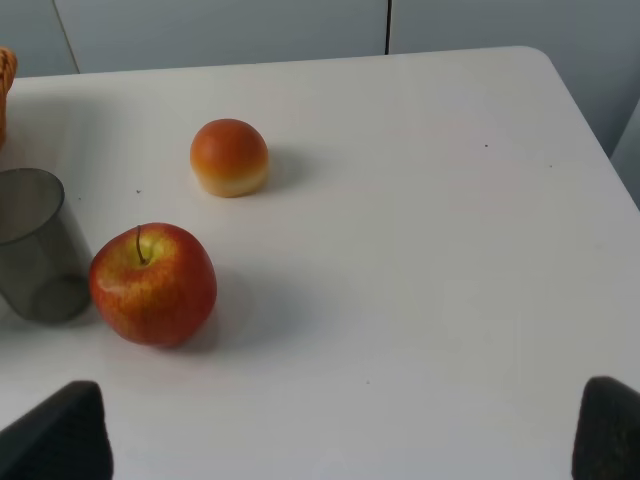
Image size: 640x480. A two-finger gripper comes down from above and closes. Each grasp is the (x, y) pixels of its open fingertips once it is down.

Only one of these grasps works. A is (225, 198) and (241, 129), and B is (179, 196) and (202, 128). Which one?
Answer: A

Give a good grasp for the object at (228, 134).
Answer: [[178, 157], [281, 160]]

